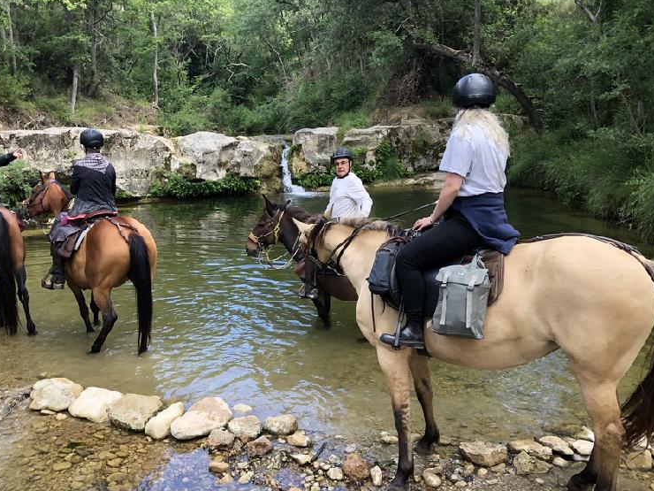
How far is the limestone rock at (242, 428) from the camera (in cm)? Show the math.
Opposite edges: (227, 427), (261, 427)
Actual size ≈ 29.1 cm
Size in the image = 261 − 227 = 34 px
Focal length ≈ 510 px
Depth = focal length × actual size / size in the image = 510 × 29.1 / 34 = 436.5 cm
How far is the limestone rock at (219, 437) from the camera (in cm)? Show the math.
Opposite edges: (206, 439), (234, 439)
Actual size ≈ 23.4 cm
Size in the image = 234 − 206 = 28 px
Depth = focal length × actual size / size in the image = 510 × 23.4 / 28 = 426.2 cm
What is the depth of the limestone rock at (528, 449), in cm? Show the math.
Opposite edges: (507, 443), (552, 454)
Actual size ≈ 35.8 cm
Size in the image = √((552 − 507)² + (454 − 443)²) = 46 px
Depth = focal length × actual size / size in the image = 510 × 35.8 / 46 = 396.9 cm
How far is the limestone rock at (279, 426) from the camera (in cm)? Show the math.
Opposite edges: (262, 426), (297, 424)
Actual size ≈ 30.6 cm
Size in the image = √((297 − 262)² + (426 − 424)²) = 35 px
Depth = focal length × actual size / size in the image = 510 × 30.6 / 35 = 445.9 cm
